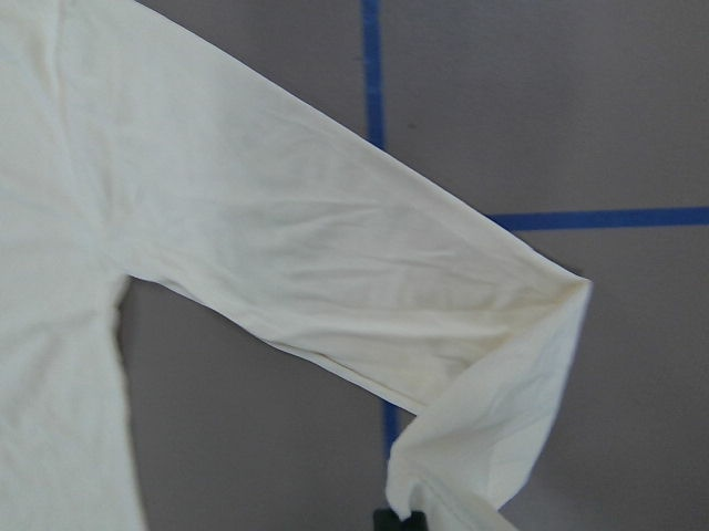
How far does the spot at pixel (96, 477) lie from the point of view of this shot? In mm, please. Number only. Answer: 367
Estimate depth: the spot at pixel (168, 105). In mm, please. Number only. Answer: 324
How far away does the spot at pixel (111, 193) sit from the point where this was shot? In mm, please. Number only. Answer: 333
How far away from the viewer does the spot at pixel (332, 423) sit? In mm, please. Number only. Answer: 347
